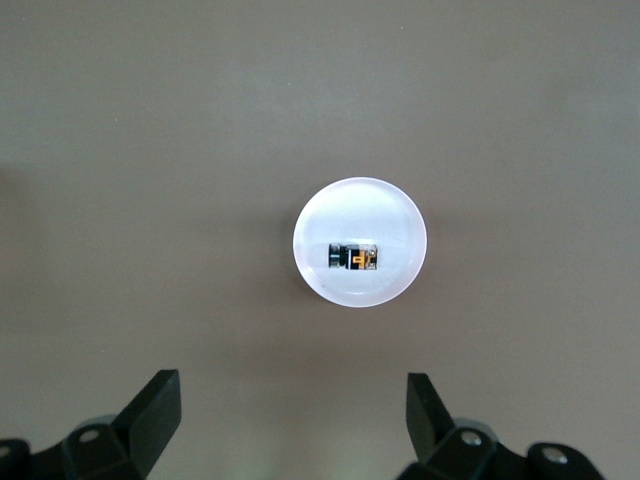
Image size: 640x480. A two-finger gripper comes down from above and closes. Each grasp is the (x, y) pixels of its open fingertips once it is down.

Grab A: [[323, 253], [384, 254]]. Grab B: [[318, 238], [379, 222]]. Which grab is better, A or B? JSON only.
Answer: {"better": "A", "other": "misses"}

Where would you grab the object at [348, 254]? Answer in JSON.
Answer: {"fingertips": [[352, 274], [357, 238]]}

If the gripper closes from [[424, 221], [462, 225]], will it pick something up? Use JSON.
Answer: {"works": false, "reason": "finger_hits_object"}

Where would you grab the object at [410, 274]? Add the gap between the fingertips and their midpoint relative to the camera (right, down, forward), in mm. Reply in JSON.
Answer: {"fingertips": [[404, 246], [429, 245]], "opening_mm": 35, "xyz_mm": [134, 6, 550]}

